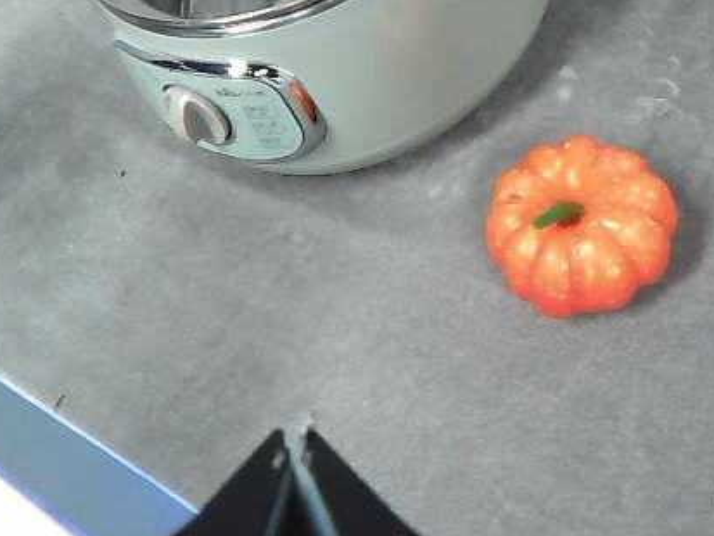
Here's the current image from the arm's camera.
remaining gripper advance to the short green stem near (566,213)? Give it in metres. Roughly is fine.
0.21 m

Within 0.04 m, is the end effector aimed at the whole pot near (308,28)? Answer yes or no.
no

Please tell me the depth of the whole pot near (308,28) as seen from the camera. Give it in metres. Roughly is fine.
0.34 m

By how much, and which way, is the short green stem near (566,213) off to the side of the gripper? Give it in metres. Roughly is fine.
right by 0.12 m

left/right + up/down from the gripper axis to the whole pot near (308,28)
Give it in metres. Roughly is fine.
right by 0.01 m, up by 0.06 m

